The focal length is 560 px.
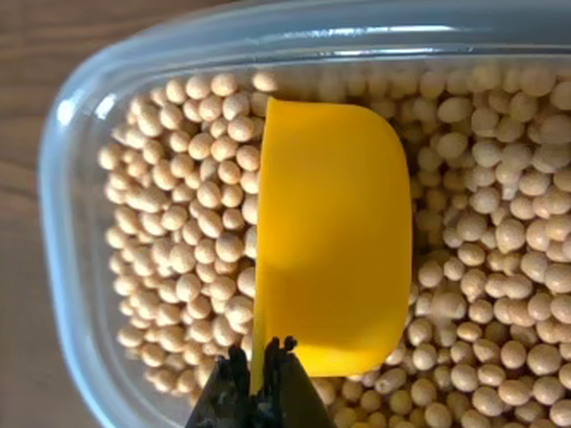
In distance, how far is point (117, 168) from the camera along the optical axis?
15.1cm

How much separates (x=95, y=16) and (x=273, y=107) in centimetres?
13.5

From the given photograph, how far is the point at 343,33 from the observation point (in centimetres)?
10.8

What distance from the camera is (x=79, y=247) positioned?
152 millimetres

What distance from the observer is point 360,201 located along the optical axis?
11.5 cm

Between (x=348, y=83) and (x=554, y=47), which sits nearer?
(x=554, y=47)

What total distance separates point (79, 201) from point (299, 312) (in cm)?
7.5

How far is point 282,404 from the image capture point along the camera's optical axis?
76mm

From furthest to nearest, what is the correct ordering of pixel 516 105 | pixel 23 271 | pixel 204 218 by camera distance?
pixel 23 271, pixel 204 218, pixel 516 105

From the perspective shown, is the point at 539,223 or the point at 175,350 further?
the point at 175,350

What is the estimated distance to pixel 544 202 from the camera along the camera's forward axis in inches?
4.88

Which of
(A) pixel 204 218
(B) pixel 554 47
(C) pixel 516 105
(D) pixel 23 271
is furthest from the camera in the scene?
(D) pixel 23 271

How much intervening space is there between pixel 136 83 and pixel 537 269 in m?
0.103

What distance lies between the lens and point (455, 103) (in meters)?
0.121

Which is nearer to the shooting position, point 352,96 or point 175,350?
point 352,96

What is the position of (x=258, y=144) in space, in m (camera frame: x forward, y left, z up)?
(0.136, 0.007, 0.017)

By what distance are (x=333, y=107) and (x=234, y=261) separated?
0.049 meters

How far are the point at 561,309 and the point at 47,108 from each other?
0.211 metres

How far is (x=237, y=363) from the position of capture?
8.9 centimetres

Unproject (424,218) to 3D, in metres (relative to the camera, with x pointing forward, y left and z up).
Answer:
(0.132, -0.032, -0.001)

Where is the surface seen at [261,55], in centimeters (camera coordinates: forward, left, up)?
(12.0, 0.5, 3.5)

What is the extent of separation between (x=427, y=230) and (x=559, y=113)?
0.120 feet

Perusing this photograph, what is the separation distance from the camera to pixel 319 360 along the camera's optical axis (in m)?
0.114
